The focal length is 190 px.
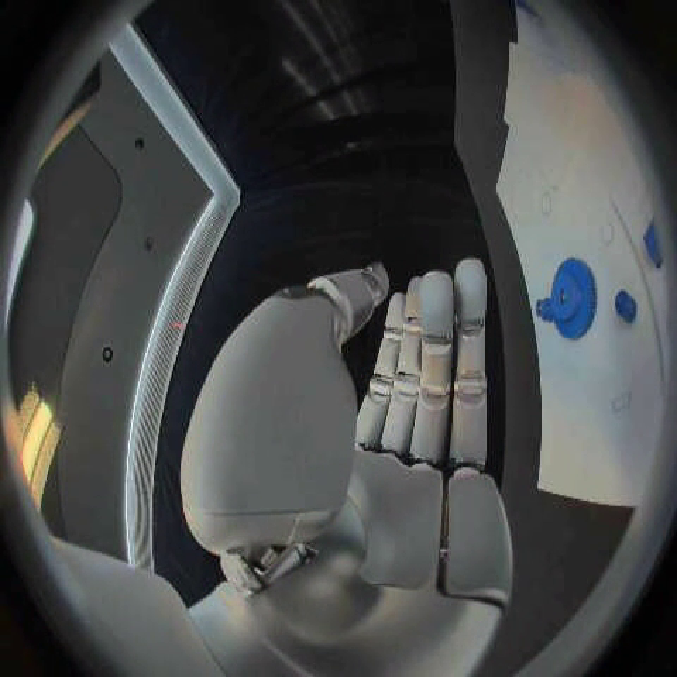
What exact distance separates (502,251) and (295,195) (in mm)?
1121

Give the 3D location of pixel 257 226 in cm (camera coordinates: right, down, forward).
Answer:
(-54.0, -57.2, 107.5)

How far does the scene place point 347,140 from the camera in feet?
2.98

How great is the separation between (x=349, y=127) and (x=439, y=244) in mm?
786

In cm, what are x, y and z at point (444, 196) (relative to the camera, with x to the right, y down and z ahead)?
(45.2, -49.0, 66.8)

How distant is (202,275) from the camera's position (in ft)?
3.75

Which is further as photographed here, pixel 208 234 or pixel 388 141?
pixel 208 234

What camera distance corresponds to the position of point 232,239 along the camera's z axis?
116.4 centimetres

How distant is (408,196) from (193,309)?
1431mm

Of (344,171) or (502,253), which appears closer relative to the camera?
(502,253)

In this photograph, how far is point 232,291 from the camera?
0.98m

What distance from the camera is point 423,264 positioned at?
63.4cm

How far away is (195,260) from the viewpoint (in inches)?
44.01

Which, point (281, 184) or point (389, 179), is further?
point (281, 184)

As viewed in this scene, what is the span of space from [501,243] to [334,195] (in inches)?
33.69

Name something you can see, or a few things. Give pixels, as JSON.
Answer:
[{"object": "gear", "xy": [571, 295]}]

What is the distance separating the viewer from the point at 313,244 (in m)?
0.84

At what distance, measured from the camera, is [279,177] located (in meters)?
1.18
